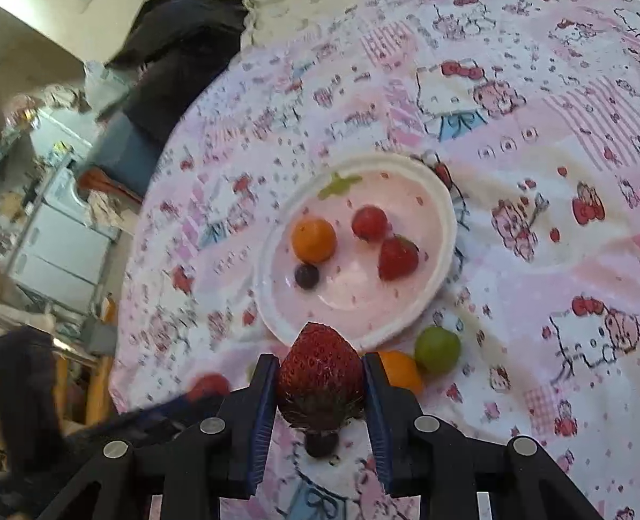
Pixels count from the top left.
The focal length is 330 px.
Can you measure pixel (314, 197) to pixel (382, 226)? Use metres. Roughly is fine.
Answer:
0.10 m
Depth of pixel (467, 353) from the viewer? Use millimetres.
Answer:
201 mm
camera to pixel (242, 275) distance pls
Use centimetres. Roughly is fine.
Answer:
36 cm
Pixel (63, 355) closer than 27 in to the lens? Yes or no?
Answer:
no
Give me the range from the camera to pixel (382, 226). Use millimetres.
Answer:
283 mm
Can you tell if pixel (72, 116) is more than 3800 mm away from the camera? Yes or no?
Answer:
no
